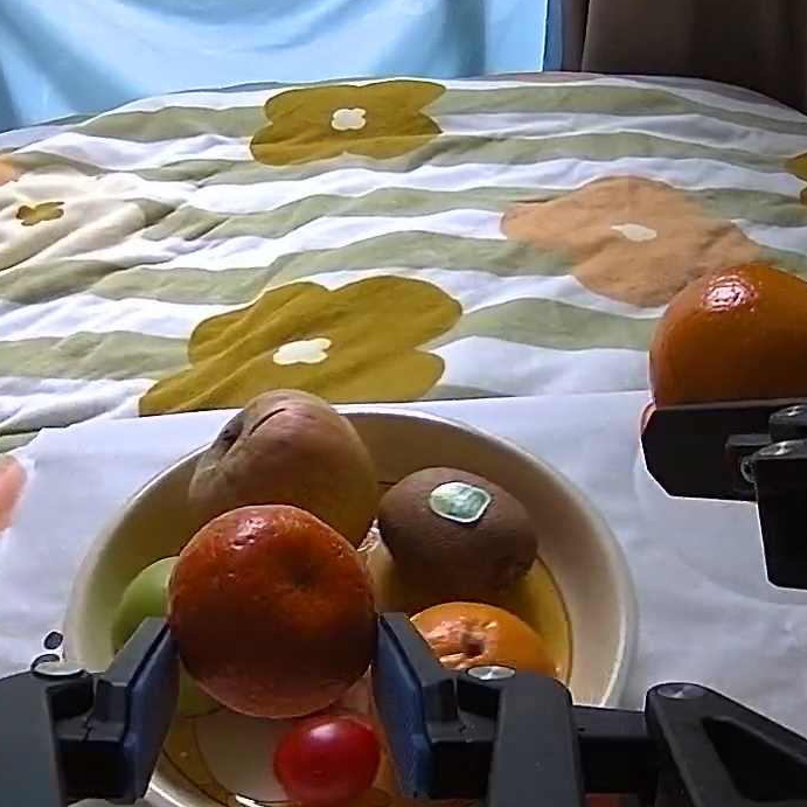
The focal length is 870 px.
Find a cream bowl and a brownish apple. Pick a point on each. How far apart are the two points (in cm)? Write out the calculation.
Cream bowl: pixel (595, 552), depth ≈ 29.8 cm
Brownish apple: pixel (287, 454), depth ≈ 29.4 cm
Offset across the image ≈ 11.7 cm
Depth offset = 29.8 - 29.4 = 0.4 cm
Distance = √(offset across the image² + depth offset²) = √(11.7² + 0.4²) = 11.7 cm
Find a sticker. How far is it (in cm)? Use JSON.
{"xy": [460, 501], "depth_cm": 30.6}
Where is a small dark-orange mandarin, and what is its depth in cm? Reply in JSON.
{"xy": [272, 611], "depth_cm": 13.7}
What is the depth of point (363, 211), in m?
0.96
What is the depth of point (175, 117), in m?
1.22
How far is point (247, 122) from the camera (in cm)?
119.8
